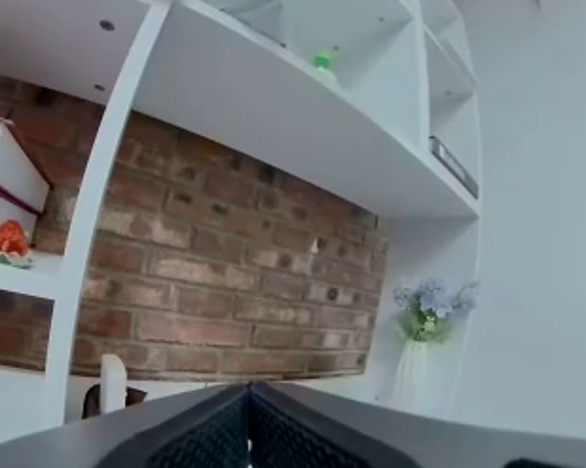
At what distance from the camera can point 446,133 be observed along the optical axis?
70.2cm

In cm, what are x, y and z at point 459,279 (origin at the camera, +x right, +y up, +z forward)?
(37.8, -9.9, 61.2)

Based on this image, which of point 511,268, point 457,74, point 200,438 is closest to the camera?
point 200,438

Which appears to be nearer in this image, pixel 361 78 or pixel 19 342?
pixel 19 342

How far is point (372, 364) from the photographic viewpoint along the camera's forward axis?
2.328ft

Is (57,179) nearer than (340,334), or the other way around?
(57,179)

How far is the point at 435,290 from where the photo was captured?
0.561m

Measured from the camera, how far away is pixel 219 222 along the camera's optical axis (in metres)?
0.545

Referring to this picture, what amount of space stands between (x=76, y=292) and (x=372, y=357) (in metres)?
0.727

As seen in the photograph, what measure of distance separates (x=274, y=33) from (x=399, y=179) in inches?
13.69

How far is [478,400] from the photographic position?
50.8 cm

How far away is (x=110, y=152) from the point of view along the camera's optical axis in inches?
6.58

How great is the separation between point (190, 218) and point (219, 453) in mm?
475

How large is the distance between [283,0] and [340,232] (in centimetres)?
55.2

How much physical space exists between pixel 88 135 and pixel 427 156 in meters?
0.562

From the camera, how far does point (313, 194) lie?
702 millimetres

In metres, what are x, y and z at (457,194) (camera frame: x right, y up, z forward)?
(0.319, 0.077, 0.528)

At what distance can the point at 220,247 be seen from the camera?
547 millimetres

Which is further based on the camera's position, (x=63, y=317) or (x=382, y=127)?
(x=382, y=127)

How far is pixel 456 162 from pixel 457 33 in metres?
0.544

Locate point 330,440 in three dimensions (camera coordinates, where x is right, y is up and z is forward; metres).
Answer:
(0.011, -0.053, 0.064)

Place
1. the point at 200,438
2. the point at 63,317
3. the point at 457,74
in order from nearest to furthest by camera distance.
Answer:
the point at 200,438
the point at 63,317
the point at 457,74

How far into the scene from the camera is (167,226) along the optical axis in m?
0.481
